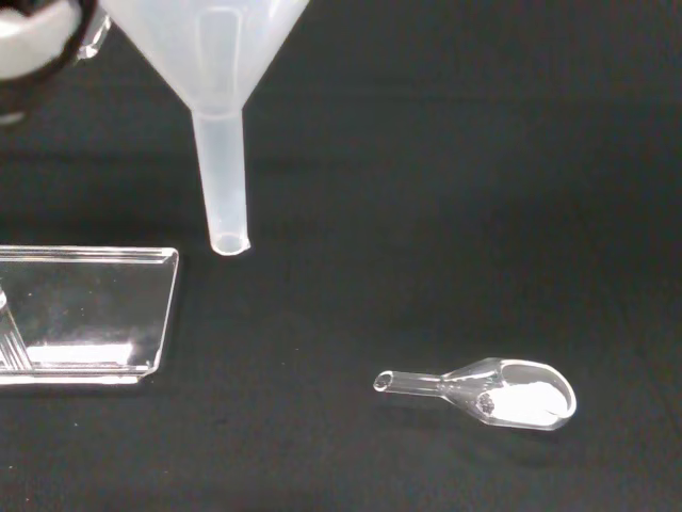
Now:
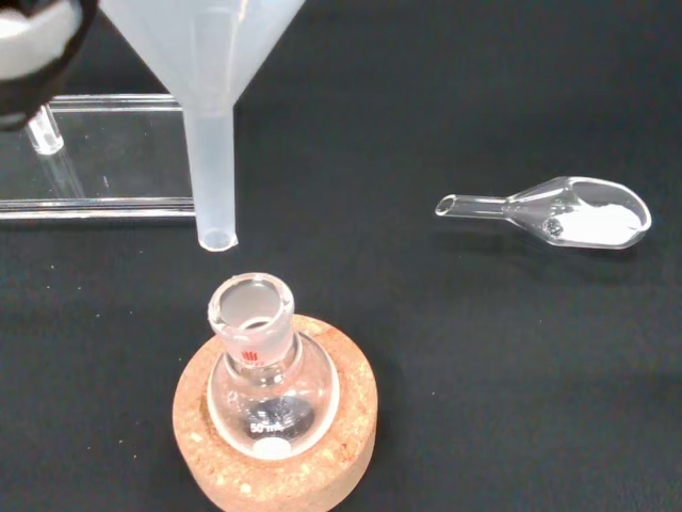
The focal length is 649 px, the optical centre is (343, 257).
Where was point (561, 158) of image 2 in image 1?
[494, 325]
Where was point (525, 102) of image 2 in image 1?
[463, 263]
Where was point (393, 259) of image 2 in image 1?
[331, 435]
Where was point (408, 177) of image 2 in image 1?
[350, 342]
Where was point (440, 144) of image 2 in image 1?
[382, 306]
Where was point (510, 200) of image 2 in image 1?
[445, 378]
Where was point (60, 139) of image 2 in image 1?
[4, 297]
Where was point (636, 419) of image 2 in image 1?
out of view
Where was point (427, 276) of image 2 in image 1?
[364, 456]
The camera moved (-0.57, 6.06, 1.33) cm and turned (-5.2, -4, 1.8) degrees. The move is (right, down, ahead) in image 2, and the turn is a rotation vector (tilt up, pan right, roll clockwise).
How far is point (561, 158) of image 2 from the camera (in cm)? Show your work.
Same point in image 1: (494, 325)
Lens distortion: small
Without the rotation = (494, 325) rotated by (5.2, 4, -1.8) degrees = (543, 261)
Disparity in y = 261 − 158 = 103 px
Pixels from centre = 261 − 257 = 4 px
Depth = (focal length × move down − pixels from centre × move ahead) / disparity = (649 × 6.06 − 4 × 1.33) / 103 = (3932.94 − 5.32) / 103 = 3927.62 / 103 = 38.1 cm
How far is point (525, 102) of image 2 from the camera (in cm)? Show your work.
Same point in image 1: (463, 263)
Lens distortion: small
Without the rotation = (463, 263) rotated by (5.2, 4, -1.8) degrees = (510, 199)
Disparity in y = 199 − 102 = 97 px
Pixels from centre = 199 − 257 = -58 px
Depth = (focal length × move down − pixels from centre × move ahead) / disparity = (649 × 6.06 − (-58) × 1.33) / 97 = (3932.94 − (-77.14)) / 97 = 4010.08 / 97 = 41.3 cm
